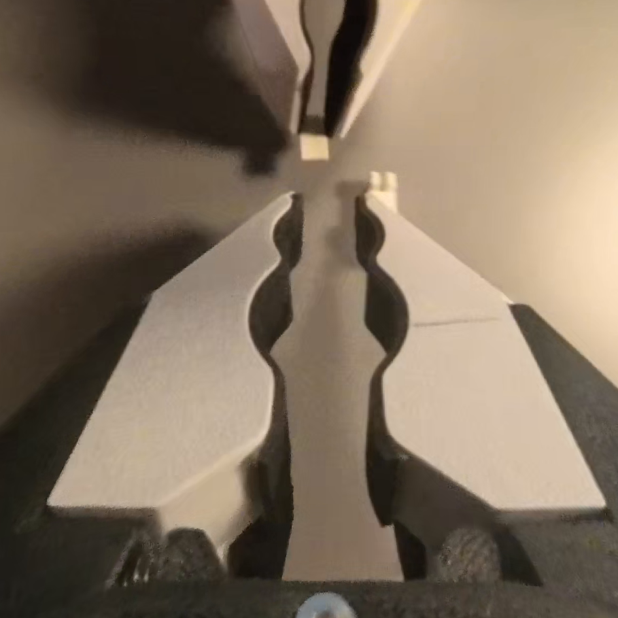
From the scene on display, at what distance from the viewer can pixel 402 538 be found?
0.543 feet

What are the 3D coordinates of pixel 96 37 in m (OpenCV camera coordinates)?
(-0.066, -0.086, 0.165)

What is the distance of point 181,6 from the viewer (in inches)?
6.66

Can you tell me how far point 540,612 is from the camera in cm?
5.4

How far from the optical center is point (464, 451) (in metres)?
0.072

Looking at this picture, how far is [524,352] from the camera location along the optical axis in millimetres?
85

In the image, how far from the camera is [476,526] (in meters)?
0.067

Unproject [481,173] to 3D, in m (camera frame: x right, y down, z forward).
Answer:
(0.059, -0.047, 0.179)

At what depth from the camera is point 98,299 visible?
0.525 ft

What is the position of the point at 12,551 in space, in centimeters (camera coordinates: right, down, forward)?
(-3.2, 2.6, 6.5)

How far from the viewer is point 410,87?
7.01 inches

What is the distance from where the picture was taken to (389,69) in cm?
17.8
